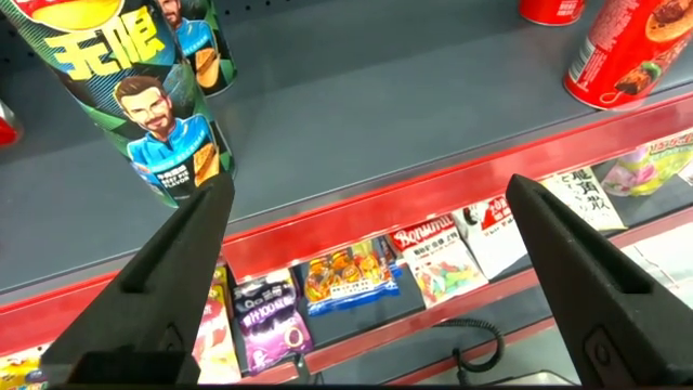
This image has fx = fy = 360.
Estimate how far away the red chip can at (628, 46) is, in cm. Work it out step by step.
Real size ≈ 6.4 cm
Endpoints: (592, 26), (667, 68)
Size in pixels = √((667 - 592)² + (68 - 26)²) = 86 px
Distance from the camera = focal length · real size / size in pixels = 360 · 6.4 / 86 = 26.8 cm
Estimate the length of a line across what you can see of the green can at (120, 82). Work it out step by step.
Real size ≈ 6.6 cm
Endpoints: (85, 111), (176, 37)
Size in pixels = √((176 - 85)² + (111 - 37)²) = 117 px
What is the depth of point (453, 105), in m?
0.323
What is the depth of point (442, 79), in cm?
34.7
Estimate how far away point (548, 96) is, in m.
0.323
